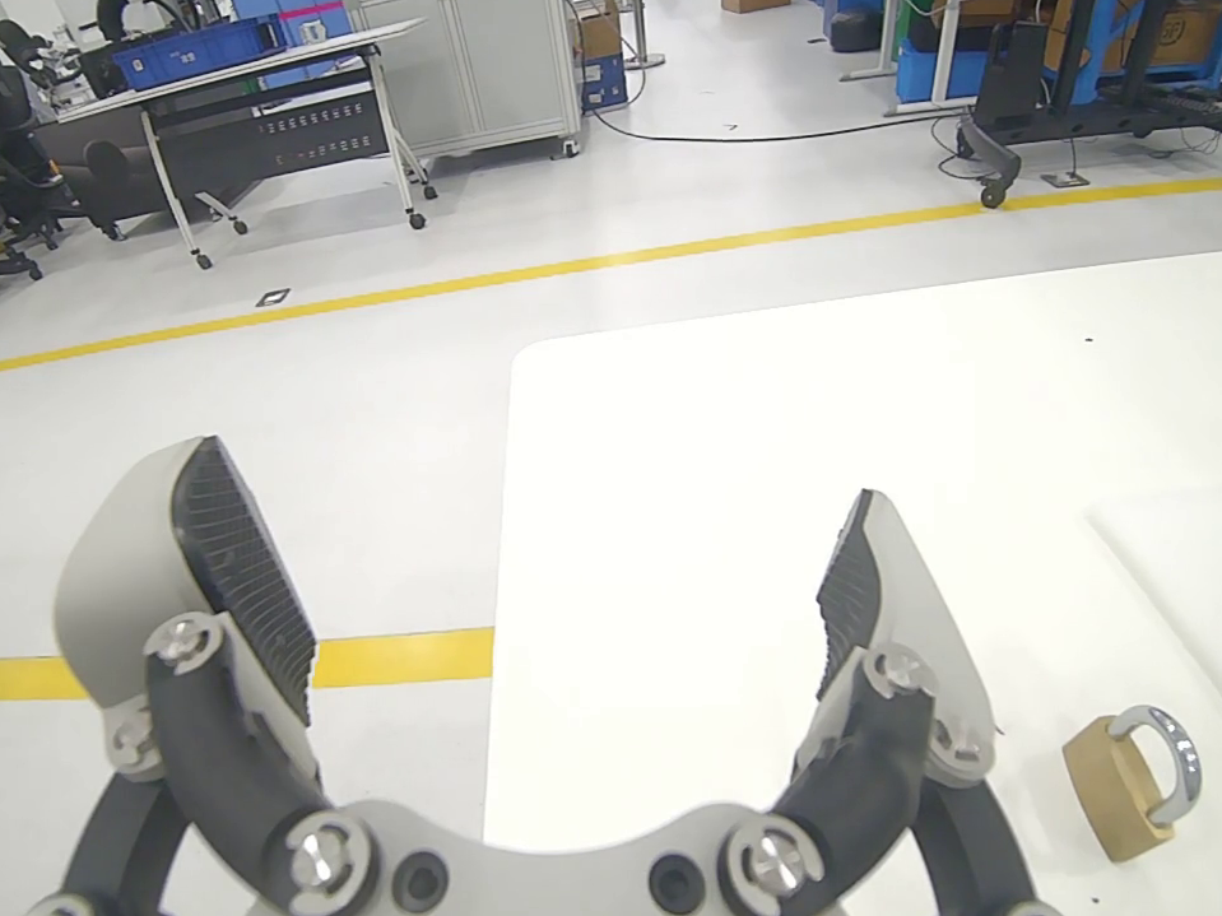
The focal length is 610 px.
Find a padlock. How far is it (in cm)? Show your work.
Position in the image: (1132, 819)
Edges: (1108, 716), (1169, 839)
Apparent size = √((1169 - 1108)² + (839 - 716)²) = 137 px
Actual size ≈ 4.4 cm
Depth = focal length × actual size / apparent size = 610 × 4.4 / 137 = 19.6 cm
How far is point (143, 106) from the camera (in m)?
2.31
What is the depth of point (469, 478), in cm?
143.8
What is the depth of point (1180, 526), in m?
0.30
